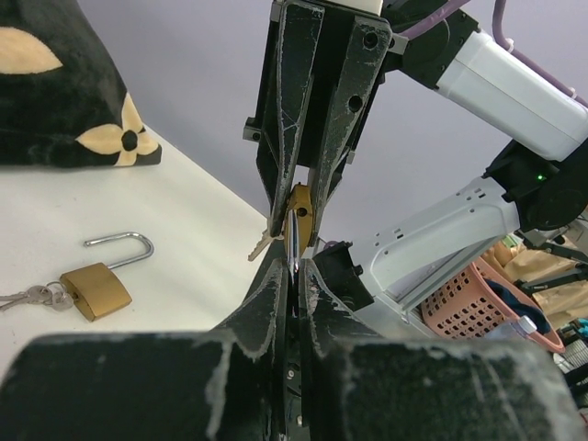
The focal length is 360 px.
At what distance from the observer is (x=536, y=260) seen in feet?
4.143

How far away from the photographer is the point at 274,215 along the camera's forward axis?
0.189m

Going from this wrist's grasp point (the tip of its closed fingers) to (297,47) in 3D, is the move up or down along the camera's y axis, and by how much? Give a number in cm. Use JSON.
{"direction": "up", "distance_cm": 10.8}

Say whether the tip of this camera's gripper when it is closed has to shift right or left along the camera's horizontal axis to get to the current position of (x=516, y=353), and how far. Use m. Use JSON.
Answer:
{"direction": "right", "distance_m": 0.023}

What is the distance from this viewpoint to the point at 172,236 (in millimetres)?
508

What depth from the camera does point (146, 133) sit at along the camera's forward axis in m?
0.552

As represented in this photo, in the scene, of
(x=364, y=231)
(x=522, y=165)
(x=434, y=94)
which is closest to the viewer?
(x=522, y=165)

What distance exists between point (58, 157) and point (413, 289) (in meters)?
0.703

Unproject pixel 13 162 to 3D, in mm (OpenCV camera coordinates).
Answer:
(-323, -65, 399)

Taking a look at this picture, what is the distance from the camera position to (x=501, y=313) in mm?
735

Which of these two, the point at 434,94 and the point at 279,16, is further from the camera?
the point at 434,94

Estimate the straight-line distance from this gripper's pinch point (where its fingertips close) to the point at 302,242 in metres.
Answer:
0.035

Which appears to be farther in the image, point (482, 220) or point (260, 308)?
point (482, 220)

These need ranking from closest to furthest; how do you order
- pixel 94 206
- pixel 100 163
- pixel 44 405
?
1. pixel 44 405
2. pixel 94 206
3. pixel 100 163

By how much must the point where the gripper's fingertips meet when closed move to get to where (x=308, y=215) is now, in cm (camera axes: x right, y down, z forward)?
(0.7, -2.1, 3.2)

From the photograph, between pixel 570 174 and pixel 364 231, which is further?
pixel 364 231

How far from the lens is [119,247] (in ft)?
1.425

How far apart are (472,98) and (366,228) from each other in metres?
0.470

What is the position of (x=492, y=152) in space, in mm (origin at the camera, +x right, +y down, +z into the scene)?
(358, -126, 659)

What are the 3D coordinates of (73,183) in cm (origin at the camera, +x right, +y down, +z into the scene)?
(-29.3, -4.7, 45.9)

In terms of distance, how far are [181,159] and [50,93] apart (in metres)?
0.282

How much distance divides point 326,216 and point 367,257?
340 mm

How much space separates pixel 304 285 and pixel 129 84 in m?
0.754

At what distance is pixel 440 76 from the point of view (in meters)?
0.298

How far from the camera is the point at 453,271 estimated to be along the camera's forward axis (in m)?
0.748

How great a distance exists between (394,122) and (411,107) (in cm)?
3.9

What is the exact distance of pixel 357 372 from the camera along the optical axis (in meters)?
0.037
